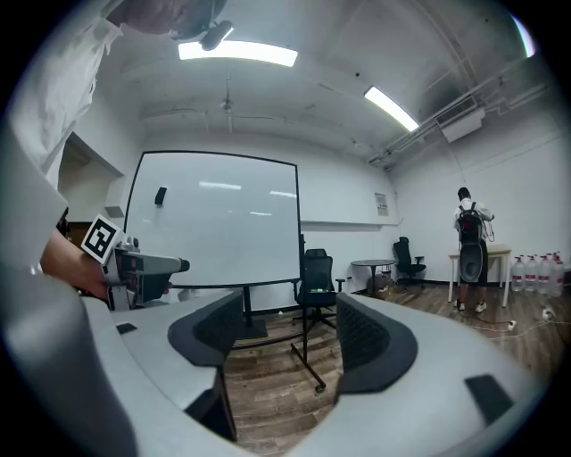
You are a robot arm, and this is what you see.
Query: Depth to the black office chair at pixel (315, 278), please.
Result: Approx. 195 cm
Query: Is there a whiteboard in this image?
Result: Yes
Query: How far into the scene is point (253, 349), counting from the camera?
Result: Approx. 113 cm
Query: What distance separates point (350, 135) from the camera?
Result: Approx. 231 cm
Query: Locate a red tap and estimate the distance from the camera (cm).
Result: Not in this picture
